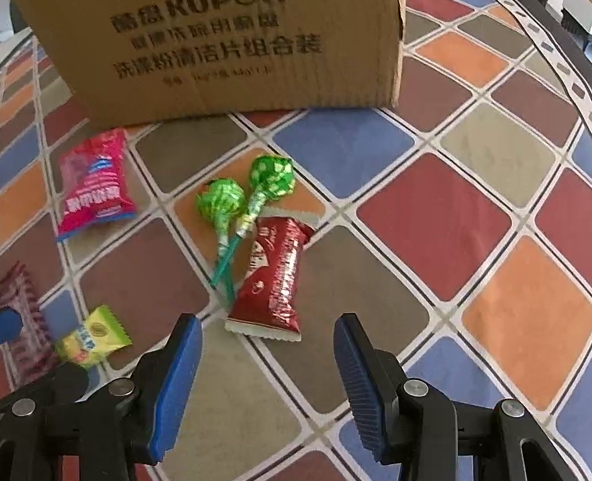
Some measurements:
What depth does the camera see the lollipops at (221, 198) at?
Approx. 166 millimetres
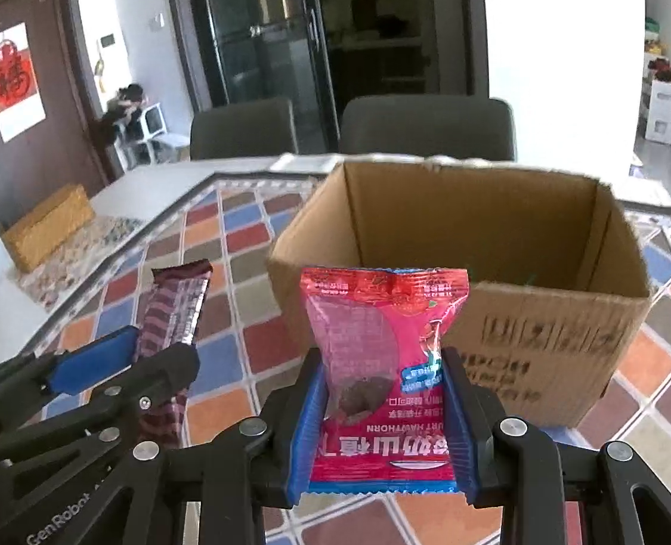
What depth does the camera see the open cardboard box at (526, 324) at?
Approx. 174 millimetres
